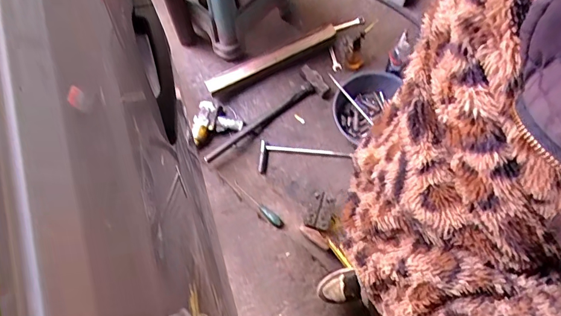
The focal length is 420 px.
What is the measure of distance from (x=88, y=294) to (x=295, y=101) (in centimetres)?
95.2

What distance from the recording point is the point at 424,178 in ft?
0.957

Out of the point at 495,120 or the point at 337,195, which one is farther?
the point at 337,195

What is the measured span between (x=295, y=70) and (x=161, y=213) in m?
0.701

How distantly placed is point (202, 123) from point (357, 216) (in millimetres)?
1260

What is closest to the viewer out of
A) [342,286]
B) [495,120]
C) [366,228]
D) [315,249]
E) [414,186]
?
[495,120]

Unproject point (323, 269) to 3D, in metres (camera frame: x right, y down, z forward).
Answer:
(0.156, 0.402, 1.530)

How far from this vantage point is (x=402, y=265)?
1.026ft

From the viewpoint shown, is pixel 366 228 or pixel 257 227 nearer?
pixel 366 228

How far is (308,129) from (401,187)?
4.218 feet

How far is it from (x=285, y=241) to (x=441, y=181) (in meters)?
1.268

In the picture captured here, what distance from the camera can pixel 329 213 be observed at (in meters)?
1.394

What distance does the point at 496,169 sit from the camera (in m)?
0.248

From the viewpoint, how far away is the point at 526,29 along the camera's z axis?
20.0 centimetres

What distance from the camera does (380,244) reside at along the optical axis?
36.3 centimetres

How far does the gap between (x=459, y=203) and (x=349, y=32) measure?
4.764 feet

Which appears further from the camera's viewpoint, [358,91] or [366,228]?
[358,91]

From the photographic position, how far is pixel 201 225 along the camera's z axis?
4.869 ft

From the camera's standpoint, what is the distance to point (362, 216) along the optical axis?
0.366m

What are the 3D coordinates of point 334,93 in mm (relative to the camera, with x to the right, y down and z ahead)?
(203, -241, 1590)

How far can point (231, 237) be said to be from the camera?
1513 millimetres

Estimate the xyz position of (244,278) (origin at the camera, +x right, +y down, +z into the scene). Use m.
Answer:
(-0.124, 0.419, 1.468)

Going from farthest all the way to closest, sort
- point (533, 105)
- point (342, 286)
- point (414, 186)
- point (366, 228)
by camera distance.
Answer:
point (342, 286)
point (366, 228)
point (414, 186)
point (533, 105)
